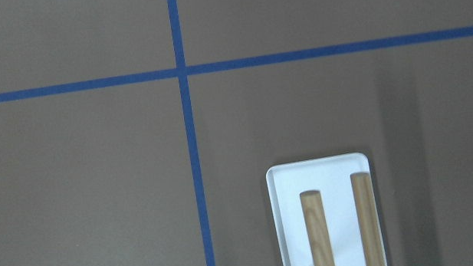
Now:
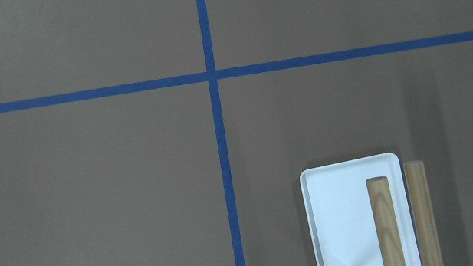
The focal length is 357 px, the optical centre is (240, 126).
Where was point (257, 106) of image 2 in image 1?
[226, 103]
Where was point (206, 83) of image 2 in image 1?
[176, 79]
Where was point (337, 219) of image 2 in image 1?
[303, 215]
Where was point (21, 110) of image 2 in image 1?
[7, 104]
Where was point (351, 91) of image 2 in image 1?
[322, 88]
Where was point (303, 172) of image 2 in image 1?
[270, 169]
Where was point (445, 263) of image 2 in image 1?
[412, 262]
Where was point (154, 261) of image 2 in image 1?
[129, 246]
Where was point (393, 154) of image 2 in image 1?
[363, 154]
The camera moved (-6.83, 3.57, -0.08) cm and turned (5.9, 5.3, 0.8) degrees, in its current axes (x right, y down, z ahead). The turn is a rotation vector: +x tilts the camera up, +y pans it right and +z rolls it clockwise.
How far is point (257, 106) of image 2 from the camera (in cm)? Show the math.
In image 1: (226, 103)
Lens distortion: small
Corrected for the turn = (226, 103) rotated by (-5.9, -5.3, -0.8) degrees = (193, 140)
Parallax in x = 193 − 257 = -64 px
Pixels from centre = 193 − 240 = -47 px
Depth = (focal length × move right − pixels from centre × move ahead) ÷ parallax = (357 × (-6.83) − (-47) × (-0.08)) ÷ (-64) = (-2438.31 − 3.76) ÷ (-64) = -2442.07 ÷ (-64) = 38.2 cm
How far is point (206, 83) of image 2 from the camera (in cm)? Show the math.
In image 1: (176, 79)
Lens distortion: small
Corrected for the turn = (176, 79) rotated by (-5.9, -5.3, -0.8) degrees = (141, 117)
Parallax in x = 141 − 206 = -65 px
Pixels from centre = 141 − 240 = -99 px
Depth = (focal length × move right − pixels from centre × move ahead) ÷ parallax = (357 × (-6.83) − (-99) × (-0.08)) ÷ (-65) = (-2438.31 − 7.92) ÷ (-65) = -2446.23 ÷ (-65) = 37.6 cm
